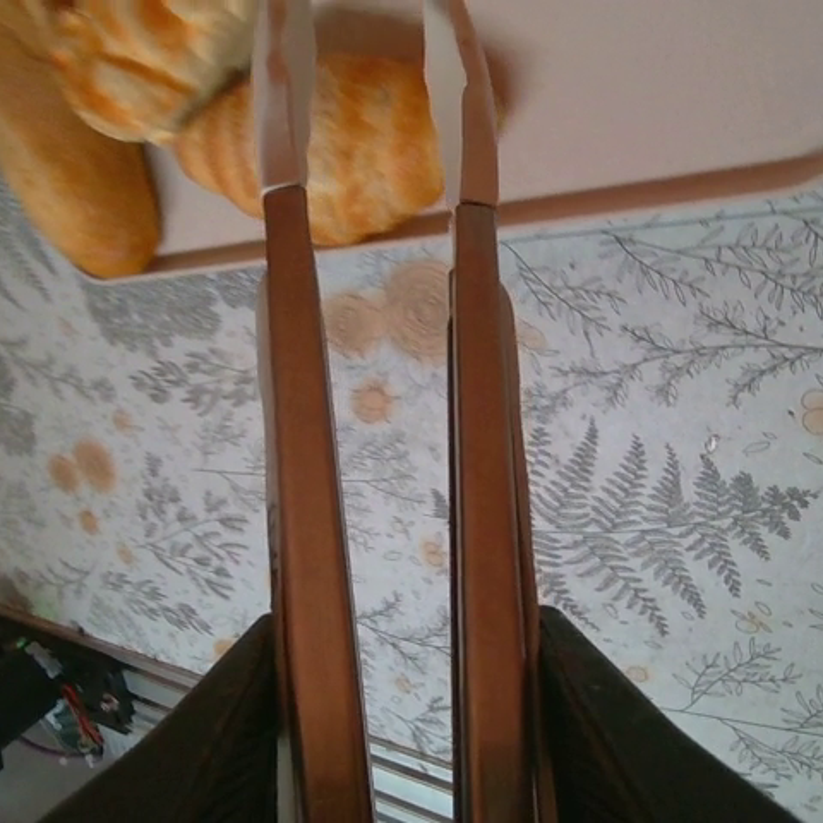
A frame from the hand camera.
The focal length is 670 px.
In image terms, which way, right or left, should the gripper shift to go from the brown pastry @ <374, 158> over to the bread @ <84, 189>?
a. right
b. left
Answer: b
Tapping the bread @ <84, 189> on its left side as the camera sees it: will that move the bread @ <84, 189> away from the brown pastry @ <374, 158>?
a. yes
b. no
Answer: b
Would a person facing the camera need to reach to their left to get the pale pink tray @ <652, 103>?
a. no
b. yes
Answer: b
